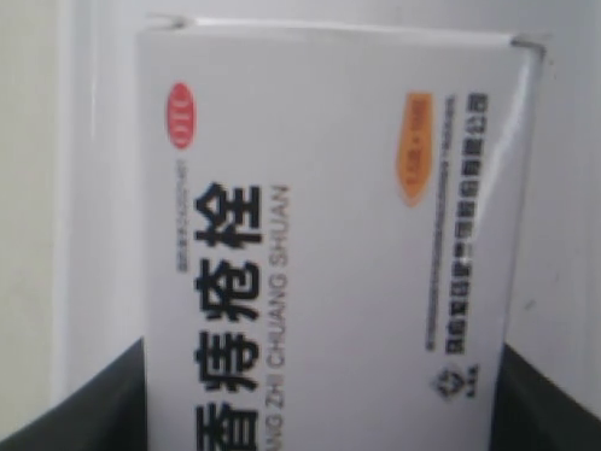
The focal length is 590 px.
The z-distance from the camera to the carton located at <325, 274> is 8 cm.
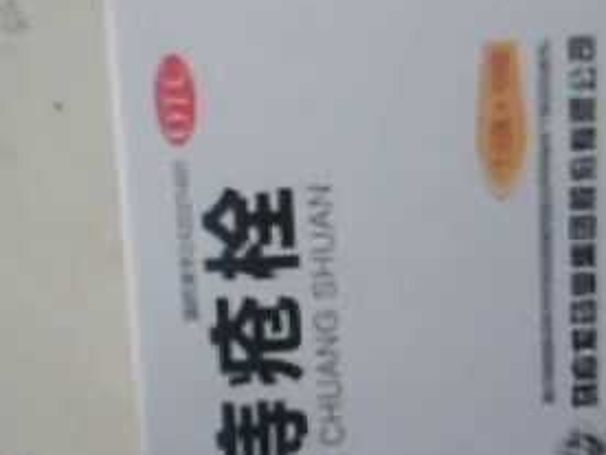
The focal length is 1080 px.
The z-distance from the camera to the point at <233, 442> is 12 cm.
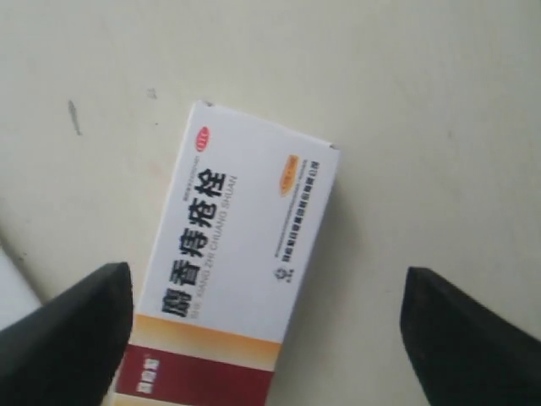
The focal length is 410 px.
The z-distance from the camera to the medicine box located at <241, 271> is 16 cm.
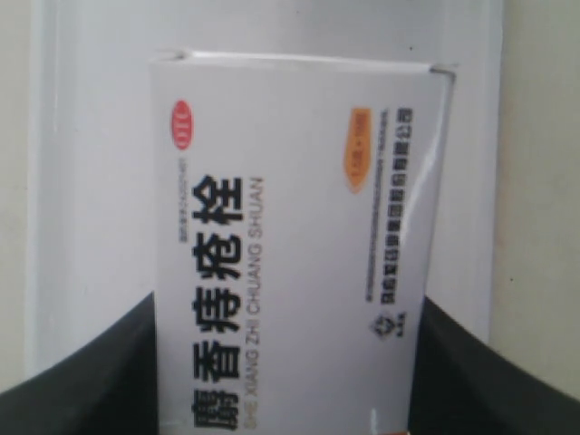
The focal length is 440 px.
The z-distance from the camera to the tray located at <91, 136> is 20 cm.
